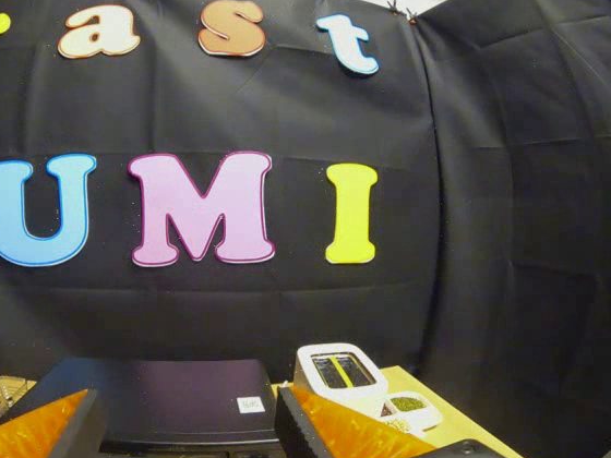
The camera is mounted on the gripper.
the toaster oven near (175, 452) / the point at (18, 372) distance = 728 mm.
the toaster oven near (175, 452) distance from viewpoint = 256 mm.
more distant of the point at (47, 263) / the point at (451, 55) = The point at (451, 55).
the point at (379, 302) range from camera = 1030 mm.
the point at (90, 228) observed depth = 742 mm.
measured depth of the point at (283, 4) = 949 mm.
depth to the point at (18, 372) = 621 mm.
